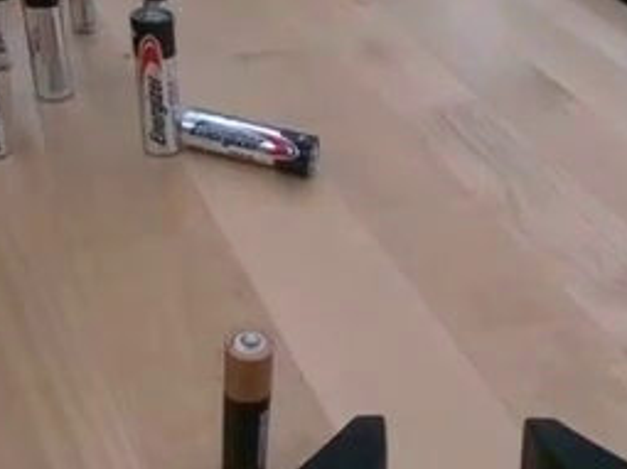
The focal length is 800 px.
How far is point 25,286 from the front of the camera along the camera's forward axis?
0.771 feet

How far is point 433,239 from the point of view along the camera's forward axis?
269mm

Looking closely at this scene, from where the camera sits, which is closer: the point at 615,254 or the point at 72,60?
the point at 615,254

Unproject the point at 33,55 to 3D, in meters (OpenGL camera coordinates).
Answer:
(-0.103, 0.066, -0.314)

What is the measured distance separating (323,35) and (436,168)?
122 millimetres

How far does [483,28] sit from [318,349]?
263 millimetres

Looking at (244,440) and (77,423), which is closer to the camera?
(244,440)

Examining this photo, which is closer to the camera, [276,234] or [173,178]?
[276,234]

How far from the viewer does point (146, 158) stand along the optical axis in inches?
11.63

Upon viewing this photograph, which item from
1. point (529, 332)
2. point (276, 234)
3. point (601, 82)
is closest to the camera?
point (529, 332)

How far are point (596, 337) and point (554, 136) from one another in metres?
0.13

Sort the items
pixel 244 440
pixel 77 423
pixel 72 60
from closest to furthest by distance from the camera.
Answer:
pixel 244 440, pixel 77 423, pixel 72 60

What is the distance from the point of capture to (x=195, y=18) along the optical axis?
39.8 centimetres

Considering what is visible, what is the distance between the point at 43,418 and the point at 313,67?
0.719 ft

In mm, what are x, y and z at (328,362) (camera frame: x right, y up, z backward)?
(4, -35, -219)

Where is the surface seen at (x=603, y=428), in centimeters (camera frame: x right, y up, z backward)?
(7.8, -5.2, -20.5)

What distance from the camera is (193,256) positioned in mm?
251

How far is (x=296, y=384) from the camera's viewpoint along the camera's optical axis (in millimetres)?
212

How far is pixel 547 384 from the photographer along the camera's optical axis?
21.7 centimetres

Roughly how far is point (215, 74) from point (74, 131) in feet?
0.23

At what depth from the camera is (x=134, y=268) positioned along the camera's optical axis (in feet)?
0.80

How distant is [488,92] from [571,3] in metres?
0.15

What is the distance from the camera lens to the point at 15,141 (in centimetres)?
29.7
